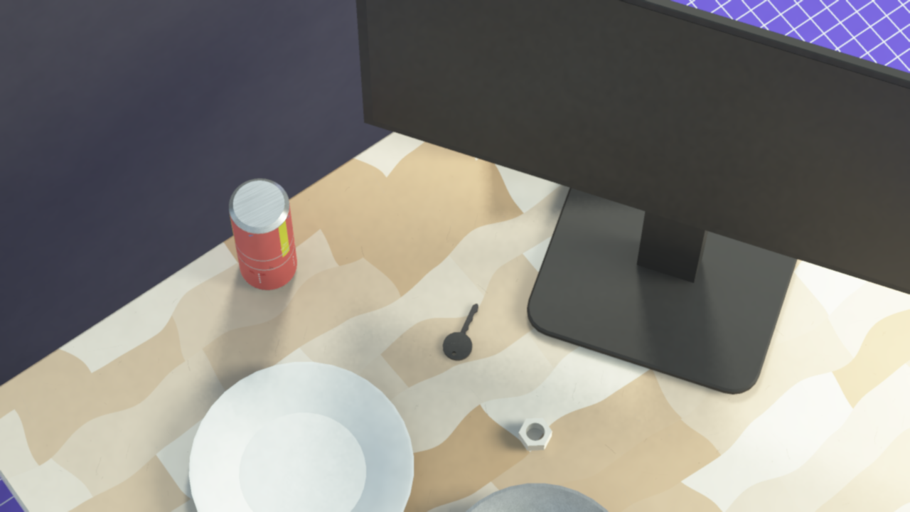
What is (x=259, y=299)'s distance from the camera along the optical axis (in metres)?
2.395

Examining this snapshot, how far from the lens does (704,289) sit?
2.389 meters

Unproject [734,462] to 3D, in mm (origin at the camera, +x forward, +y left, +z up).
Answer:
(2332, -249, -184)

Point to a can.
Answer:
(263,234)

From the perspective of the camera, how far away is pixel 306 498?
2.313 meters

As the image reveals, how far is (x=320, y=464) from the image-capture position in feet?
7.632

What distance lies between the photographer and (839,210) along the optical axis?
2.142 m

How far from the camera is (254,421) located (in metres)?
2.339

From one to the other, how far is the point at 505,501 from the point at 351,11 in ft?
2.680

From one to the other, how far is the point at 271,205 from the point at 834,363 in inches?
20.83

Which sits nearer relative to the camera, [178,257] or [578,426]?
[578,426]

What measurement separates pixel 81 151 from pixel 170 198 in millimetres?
241

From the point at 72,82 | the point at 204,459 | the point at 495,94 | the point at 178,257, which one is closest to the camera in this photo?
the point at 495,94

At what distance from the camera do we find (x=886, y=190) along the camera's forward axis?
208.5 centimetres

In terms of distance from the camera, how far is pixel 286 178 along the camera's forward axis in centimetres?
317.1

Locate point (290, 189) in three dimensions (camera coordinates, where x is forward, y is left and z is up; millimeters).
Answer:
(3204, 201, 81)

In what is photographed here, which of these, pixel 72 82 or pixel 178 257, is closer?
pixel 72 82

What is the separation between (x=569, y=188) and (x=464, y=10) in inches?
16.08

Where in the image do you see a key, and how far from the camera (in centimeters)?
(460,340), 237.6 centimeters
